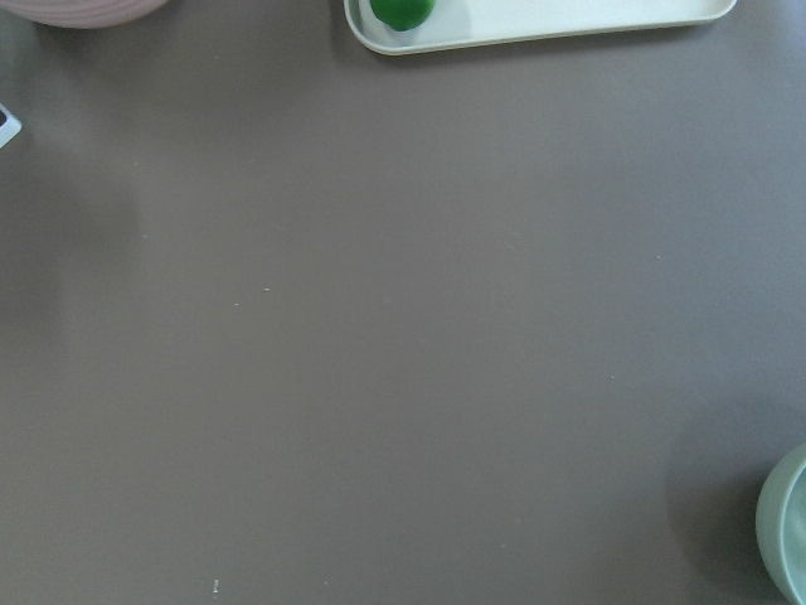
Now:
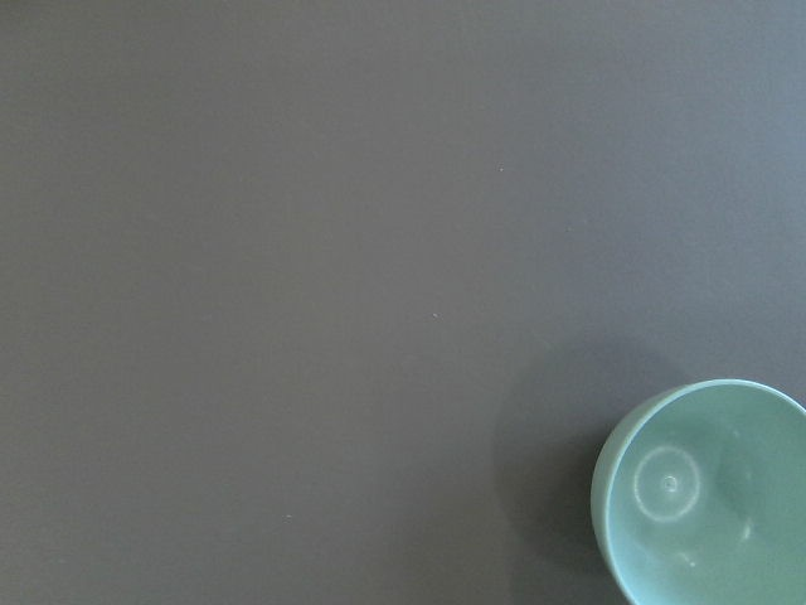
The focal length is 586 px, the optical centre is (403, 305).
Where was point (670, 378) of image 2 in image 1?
out of view
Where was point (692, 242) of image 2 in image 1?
out of view
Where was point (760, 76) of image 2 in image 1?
out of view
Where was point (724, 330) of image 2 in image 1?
out of view
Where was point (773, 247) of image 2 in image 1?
out of view
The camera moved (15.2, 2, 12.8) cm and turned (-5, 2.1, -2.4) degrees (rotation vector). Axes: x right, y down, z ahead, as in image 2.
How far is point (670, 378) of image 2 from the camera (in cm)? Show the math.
Same point in image 1: out of view, so can't triangulate
Depth by eye ≈ 29.4 cm
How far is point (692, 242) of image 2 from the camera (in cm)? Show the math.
Same point in image 1: out of view, so can't triangulate
Depth by eye ≈ 29.9 cm
